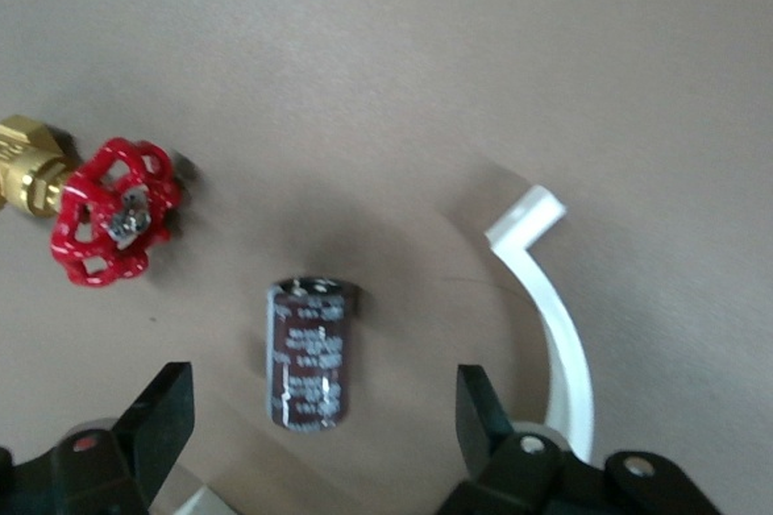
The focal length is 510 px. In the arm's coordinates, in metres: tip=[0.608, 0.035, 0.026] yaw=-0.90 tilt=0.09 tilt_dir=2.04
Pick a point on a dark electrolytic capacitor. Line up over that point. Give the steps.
Dark electrolytic capacitor: pixel (311, 353)
Spot straight below the gripper: (326, 389)
Error right in the picture ≈ -0.004 m
Error up in the picture ≈ 0.012 m
Picture right, in the arm's axes = (cos(yaw), sin(yaw)) = (cos(-0.90), sin(-0.90)) = (0.622, -0.783)
Picture up, in the arm's axes = (-sin(yaw), cos(yaw)) = (0.783, 0.622)
Move = error right × picture right + error up × picture up = -0.004 × (0.622, -0.783) + 0.012 × (0.783, 0.622) = (0.007, 0.011) m
Goal = tip + move = (0.608, 0.035) + (0.007, 0.011) = (0.615, 0.046) m
Length of the move = √(0.007² + 0.011²) = 0.013 m
Lined up already (within 0.02 m)? 0.013 < 0.02, so yes
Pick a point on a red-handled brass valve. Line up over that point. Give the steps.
Red-handled brass valve: pixel (109, 212)
Spot straight below the gripper: (326, 389)
Error right in the picture ≈ -0.061 m
Error up in the picture ≈ 0.061 m
Picture right, in the arm's axes = (cos(yaw), sin(yaw)) = (cos(-0.90), sin(-0.90)) = (0.622, -0.783)
Picture up, in the arm's axes = (-sin(yaw), cos(yaw)) = (0.783, 0.622)
Move = error right × picture right + error up × picture up = -0.061 × (0.622, -0.783) + 0.061 × (0.783, 0.622) = (0.010, 0.086) m
Goal = tip + move = (0.608, 0.035) + (0.010, 0.086) = (0.618, 0.121) m
Length of the move = √(0.010² + 0.086²) = 0.087 m
Lined up already (within 0.02 m)? 0.087 ≥ 0.02, so no
